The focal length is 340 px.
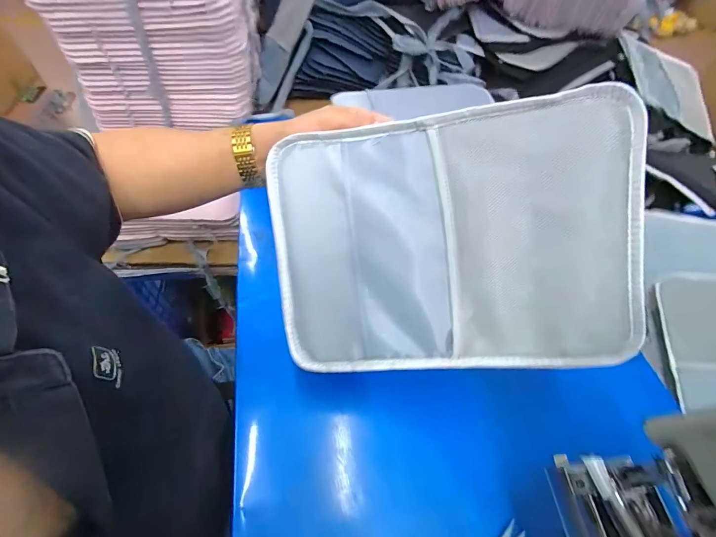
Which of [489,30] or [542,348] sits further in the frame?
[489,30]

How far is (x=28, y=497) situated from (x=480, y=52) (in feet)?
3.541

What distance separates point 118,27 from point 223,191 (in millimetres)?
454

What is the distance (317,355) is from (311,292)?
6.6 centimetres

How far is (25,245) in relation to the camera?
8.40 inches

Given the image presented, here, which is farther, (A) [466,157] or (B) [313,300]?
(B) [313,300]

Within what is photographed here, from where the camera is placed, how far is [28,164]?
232 millimetres

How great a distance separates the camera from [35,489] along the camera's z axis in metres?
0.189

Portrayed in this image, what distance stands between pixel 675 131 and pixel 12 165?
1.126 metres

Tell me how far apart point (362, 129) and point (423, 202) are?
0.085 meters

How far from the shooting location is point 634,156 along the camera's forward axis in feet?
0.860

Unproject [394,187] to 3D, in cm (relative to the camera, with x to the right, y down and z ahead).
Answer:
(3.2, -7.1, 30.0)

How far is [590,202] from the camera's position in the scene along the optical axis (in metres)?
0.265

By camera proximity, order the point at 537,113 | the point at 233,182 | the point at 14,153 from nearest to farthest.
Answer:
the point at 14,153 → the point at 537,113 → the point at 233,182

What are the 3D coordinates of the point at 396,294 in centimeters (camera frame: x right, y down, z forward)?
(3.6, 2.4, 31.6)

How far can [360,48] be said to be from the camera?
0.911 metres

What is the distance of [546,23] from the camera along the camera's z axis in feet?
2.812

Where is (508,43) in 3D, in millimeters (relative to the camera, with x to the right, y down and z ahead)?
(383, -571, 868)

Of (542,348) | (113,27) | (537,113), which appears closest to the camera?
(537,113)

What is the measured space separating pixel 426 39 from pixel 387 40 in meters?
0.114

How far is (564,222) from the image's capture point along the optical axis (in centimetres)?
26.8

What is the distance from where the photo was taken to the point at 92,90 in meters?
0.664

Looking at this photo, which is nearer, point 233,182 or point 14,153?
point 14,153
